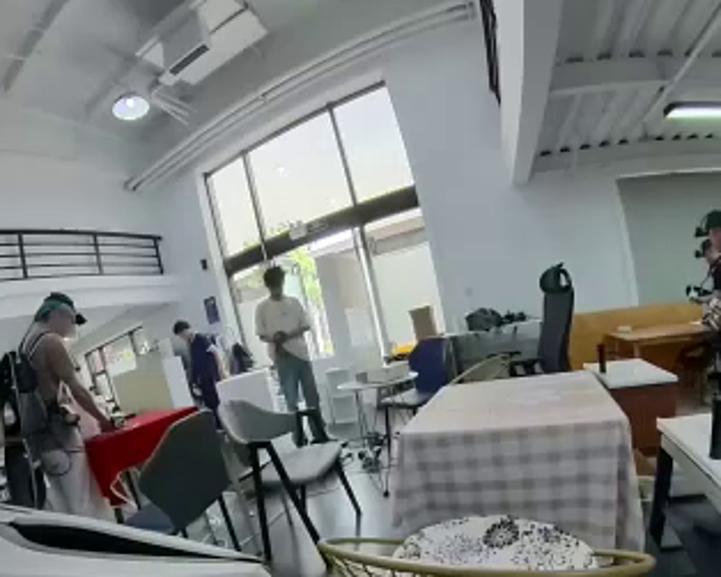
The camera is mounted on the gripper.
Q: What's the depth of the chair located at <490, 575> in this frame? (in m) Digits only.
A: 0.24
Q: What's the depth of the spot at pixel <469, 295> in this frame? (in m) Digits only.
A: 4.46
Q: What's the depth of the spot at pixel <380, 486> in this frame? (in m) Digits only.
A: 1.95
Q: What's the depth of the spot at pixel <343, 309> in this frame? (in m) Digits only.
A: 3.86
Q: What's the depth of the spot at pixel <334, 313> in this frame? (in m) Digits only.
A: 3.88
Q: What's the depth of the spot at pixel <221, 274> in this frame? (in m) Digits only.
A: 5.78
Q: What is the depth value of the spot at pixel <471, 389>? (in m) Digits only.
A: 1.38
